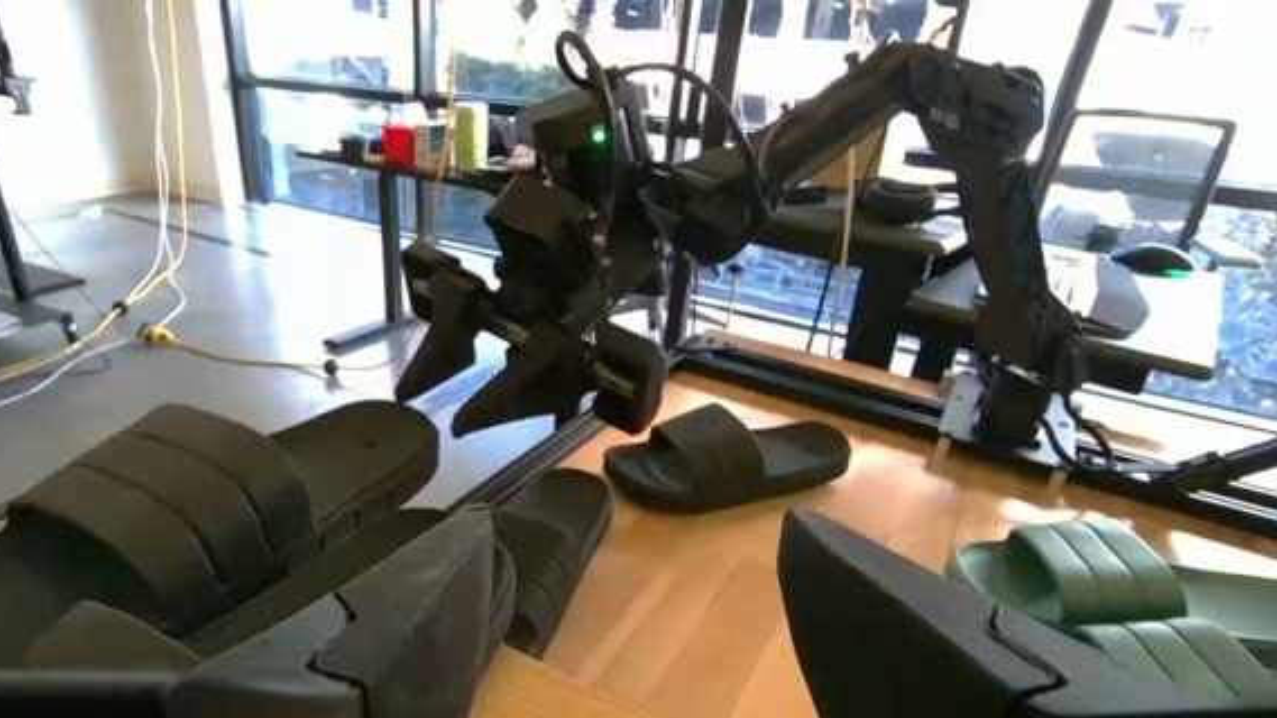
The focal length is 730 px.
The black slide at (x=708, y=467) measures 90 millimeters across.
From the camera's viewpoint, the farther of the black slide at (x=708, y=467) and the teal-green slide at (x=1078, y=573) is the black slide.
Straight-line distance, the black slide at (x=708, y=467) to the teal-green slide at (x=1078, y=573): 267 millimeters.
